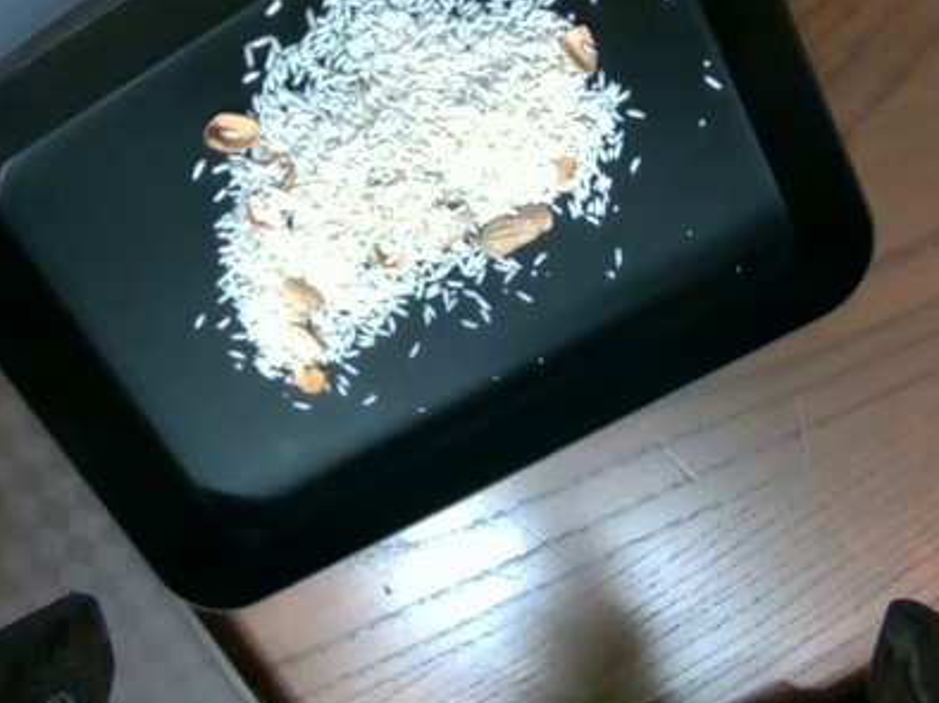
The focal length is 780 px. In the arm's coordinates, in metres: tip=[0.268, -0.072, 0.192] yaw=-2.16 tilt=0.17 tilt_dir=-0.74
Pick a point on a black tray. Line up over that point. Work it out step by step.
Black tray: pixel (51, 210)
Where the gripper would land: (470, 338)
Gap right in the image ~ -0.151 m
Gap up in the image ~ 0.047 m
Image right, in the arm's axes = (cos(yaw), sin(yaw)) = (cos(-2.16), sin(-2.16)) = (-0.556, -0.831)
Image up, in the arm's axes = (-sin(yaw), cos(yaw)) = (0.831, -0.556)
Move = gap right * image right + gap up * image up = -0.151 * (-0.556, -0.831) + 0.047 * (0.831, -0.556) = (0.123, 0.099) m
Goal = tip + move = (0.268, -0.072) + (0.123, 0.099) = (0.391, 0.027) m
Distance to move = sqrt(0.123**2 + 0.099**2) = 0.158 m
Lined up before moving (within 0.02 m)? 0.158 >= 0.02, so no
